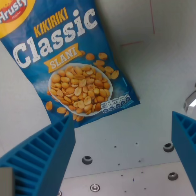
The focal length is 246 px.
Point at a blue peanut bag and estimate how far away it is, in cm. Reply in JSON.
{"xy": [66, 61], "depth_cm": 27.5}
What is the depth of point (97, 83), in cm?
29.3
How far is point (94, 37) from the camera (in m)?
0.263
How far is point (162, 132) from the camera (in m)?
0.336
